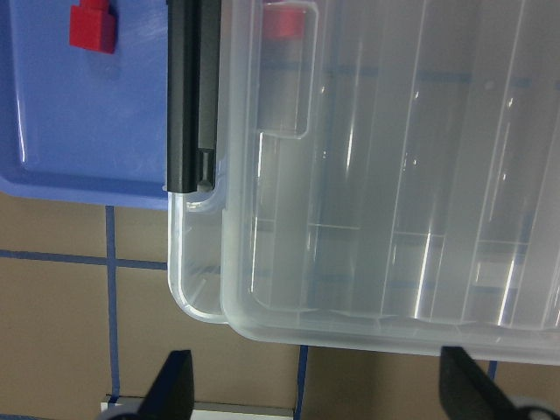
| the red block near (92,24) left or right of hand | left |
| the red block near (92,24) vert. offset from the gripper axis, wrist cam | 0.21 m up |
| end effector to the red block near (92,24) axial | 0.26 m |
